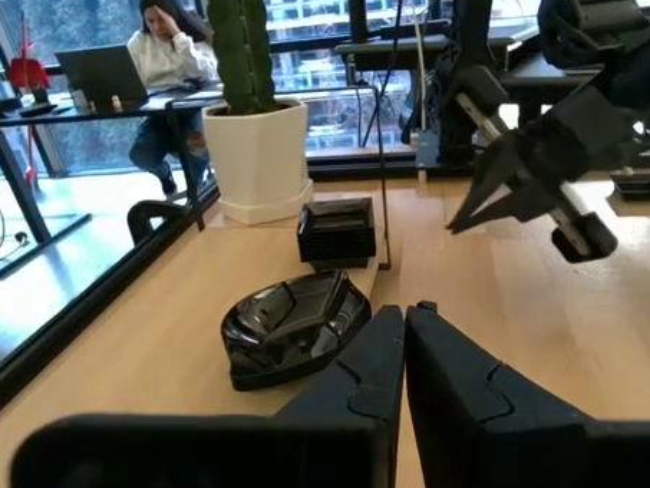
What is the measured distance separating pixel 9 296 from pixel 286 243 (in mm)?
2238

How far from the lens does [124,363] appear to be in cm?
39.1

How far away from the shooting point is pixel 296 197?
24.68 inches

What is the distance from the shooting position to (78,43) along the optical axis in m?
3.221

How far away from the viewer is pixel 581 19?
0.362 metres

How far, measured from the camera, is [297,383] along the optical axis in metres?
0.326

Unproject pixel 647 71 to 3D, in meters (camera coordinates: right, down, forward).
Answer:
(0.230, -0.123, 0.311)

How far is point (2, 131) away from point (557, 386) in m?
2.975

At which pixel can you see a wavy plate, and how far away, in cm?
(293, 325), 30.7 cm

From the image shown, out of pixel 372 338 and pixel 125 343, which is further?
pixel 125 343

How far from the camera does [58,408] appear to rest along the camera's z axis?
35.5cm

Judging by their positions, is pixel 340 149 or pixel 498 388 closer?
pixel 498 388

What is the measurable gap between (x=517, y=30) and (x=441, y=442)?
1.252 metres

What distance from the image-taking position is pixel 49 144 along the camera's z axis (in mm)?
3545

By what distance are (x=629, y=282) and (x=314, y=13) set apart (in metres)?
3.063

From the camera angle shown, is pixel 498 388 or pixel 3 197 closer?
pixel 498 388

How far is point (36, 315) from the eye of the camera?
2.081 m

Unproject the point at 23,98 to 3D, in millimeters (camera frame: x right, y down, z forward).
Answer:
(-1424, -692, 2302)

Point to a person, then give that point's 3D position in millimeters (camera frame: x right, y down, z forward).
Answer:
(172, 39), at (-784, -1062, 2465)
